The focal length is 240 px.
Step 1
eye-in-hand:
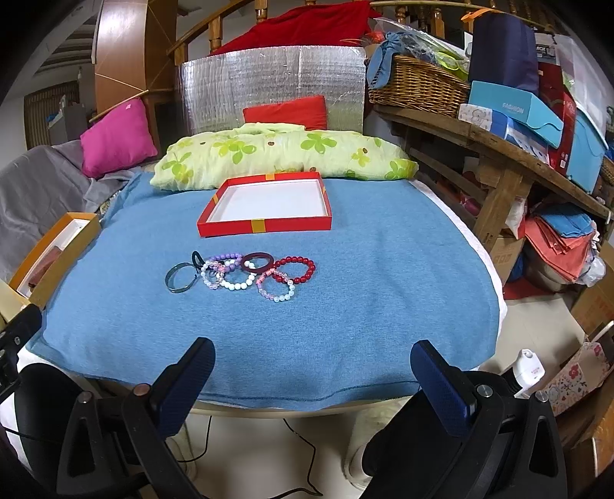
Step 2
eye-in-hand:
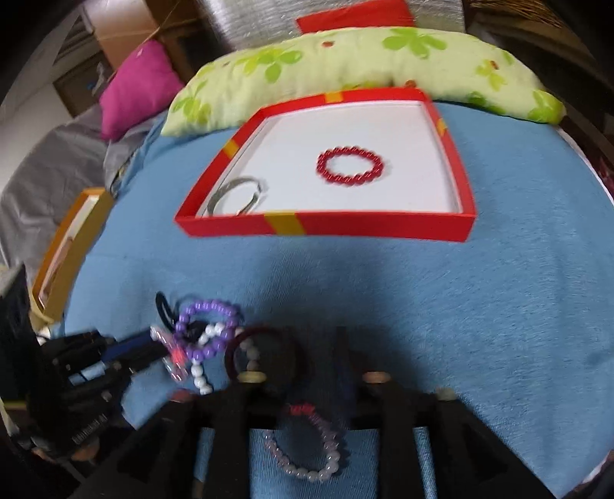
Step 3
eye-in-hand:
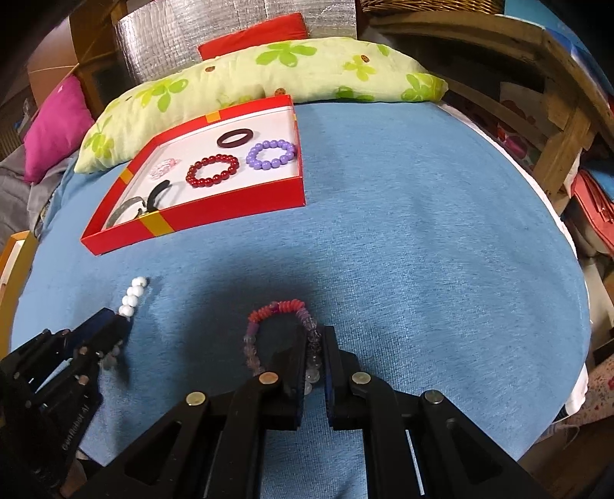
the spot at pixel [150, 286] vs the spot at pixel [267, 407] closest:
the spot at pixel [267, 407]
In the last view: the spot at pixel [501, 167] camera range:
8.7 in
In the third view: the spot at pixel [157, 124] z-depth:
12.3 in
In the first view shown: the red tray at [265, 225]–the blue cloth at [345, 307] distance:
8.6 in
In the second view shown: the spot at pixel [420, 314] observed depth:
5.3 in
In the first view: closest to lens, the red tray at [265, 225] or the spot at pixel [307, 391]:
the spot at pixel [307, 391]
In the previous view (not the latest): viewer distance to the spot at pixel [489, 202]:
6.3 in
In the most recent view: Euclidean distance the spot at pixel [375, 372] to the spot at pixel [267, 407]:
2.8 in
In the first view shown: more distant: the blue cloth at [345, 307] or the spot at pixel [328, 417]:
the spot at pixel [328, 417]
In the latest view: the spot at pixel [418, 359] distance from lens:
4.7 in
